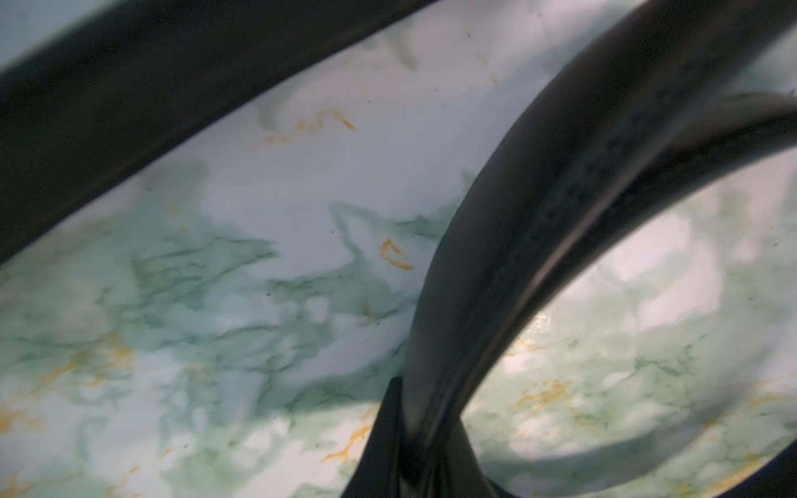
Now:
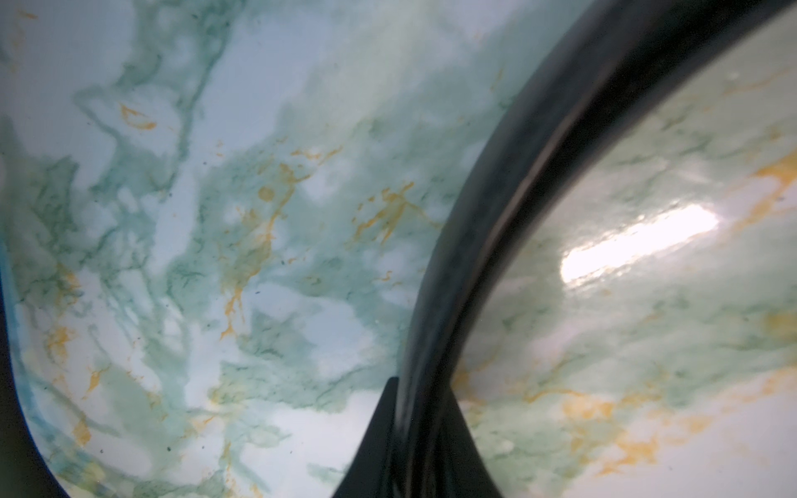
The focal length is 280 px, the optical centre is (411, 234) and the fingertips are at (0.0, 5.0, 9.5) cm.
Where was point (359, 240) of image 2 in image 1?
[519, 406]
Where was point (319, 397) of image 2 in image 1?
out of view
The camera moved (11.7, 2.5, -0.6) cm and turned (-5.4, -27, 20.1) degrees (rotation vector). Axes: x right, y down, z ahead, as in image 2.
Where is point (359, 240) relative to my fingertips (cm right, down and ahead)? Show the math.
In image 1: (519, 406)
Lens distortion: small
Corrected for the turn = (519, 406) rotated by (5.4, 27, -20.1) degrees = (789, 346)
Parallax in x = 789 - 359 = 430 px
Pixels from centre = 789 - 411 = 378 px
Depth = (focal length * move right - pixels from centre * move ahead) / parallax = (280 * 11.7 - 378 * (-0.6)) / 430 = (3276 - (-226.8)) / 430 = 3502.8 / 430 = 8.1 cm
Right of the camera = (x - centre x) * depth / focal length = (359 - 411) * 8.1 / 280 = -1.5 cm
Down from the camera = (y - centre y) * depth / focal length = (240 - 234) * 8.1 / 280 = 0.2 cm
Offset = (right, down, depth) - fingertips = (-1.5, 0.2, 8.1) - (0.0, 5.0, 9.5) = (-1.5, -4.8, -1.4) cm
Between the fingers? no
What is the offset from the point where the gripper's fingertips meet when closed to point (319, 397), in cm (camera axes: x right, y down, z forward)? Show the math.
In image 1: out of view, so can't triangulate
Depth by eye ≈ 10.9 cm
Right of the camera ≈ -3.6 cm
Down from the camera ≈ 6.0 cm
Offset = (right, down, depth) - fingertips = (-3.6, 6.0, 10.9) - (0.0, 5.0, 9.5) = (-3.6, 1.0, 1.4) cm
Between the fingers? maybe
